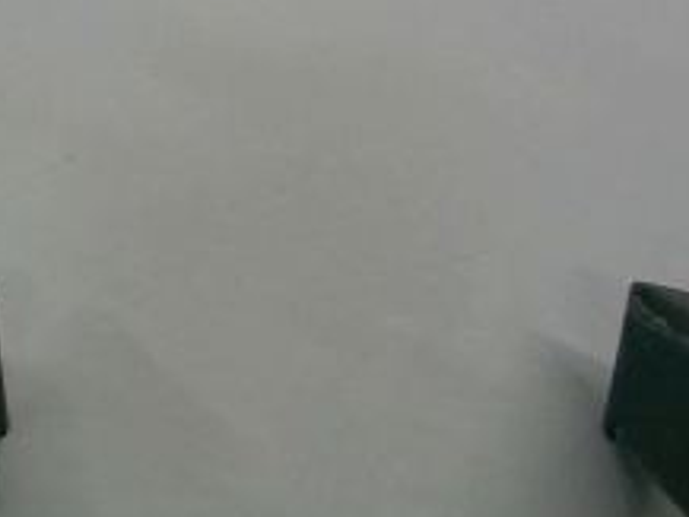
Q1. The surface at (458,128) from the surface at (576,144), distance?
A1. about 22 millimetres

Q2. depth from camera for the surface at (11,277)
A2. about 108 millimetres

Q3. Tell me how far into the scene the surface at (430,483) sits, measured from the camera.
A3. about 104 millimetres

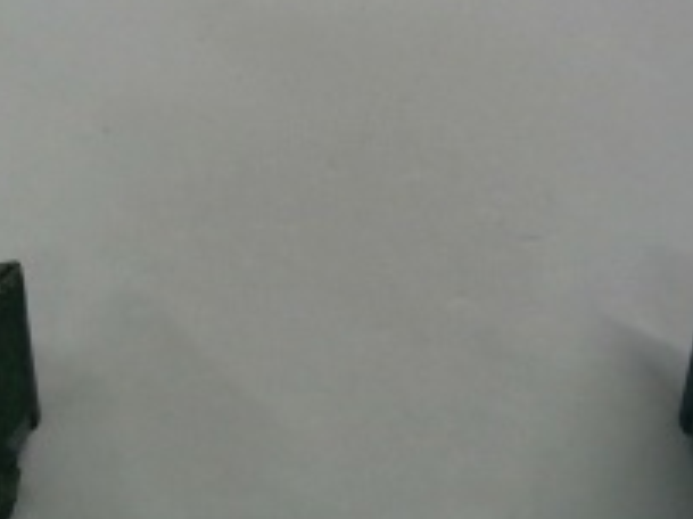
Q4. The surface at (486,121) from the surface at (244,39), distance?
A4. about 46 millimetres

Q5. depth from camera for the surface at (599,298)
A5. about 117 millimetres

Q6. Tell me how far into the scene the surface at (404,230) sits, measured from the camera.
A6. about 119 millimetres

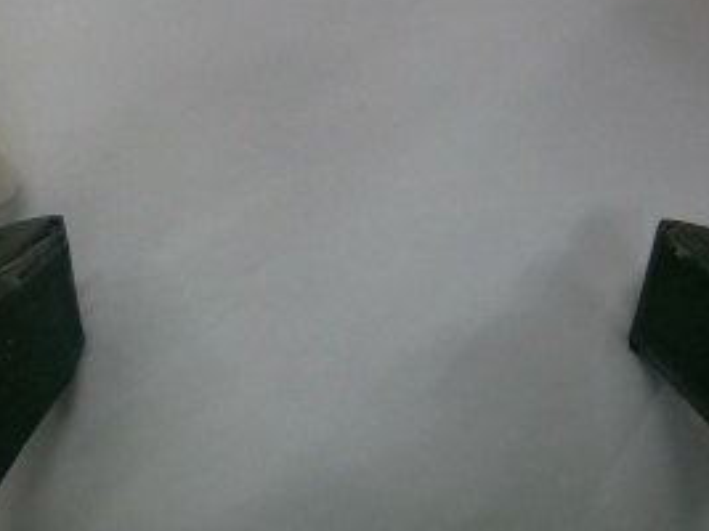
Q7. The surface at (367,489) from the surface at (150,303), distance?
A7. about 47 millimetres

Q8. depth from camera for the surface at (572,280)
A8. about 107 millimetres

Q9. Tell me how far into the scene the surface at (219,274) sits, measured from the camera.
A9. about 101 millimetres

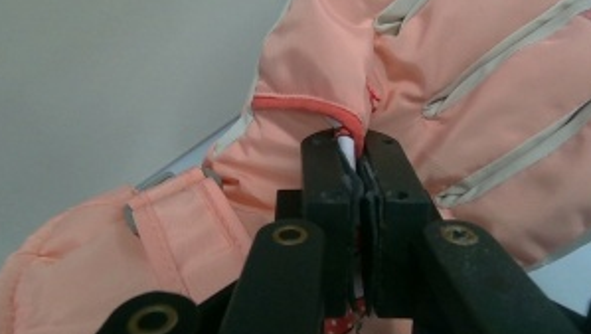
Q10. The surface at (473,54) from the surface at (277,76), distance?
A10. about 50 millimetres

Q11. depth from camera for the surface at (42,101)
A11. about 160 millimetres

Q12. Tell me how far into the scene the surface at (473,54) sits, measured from the camera.
A12. about 103 millimetres

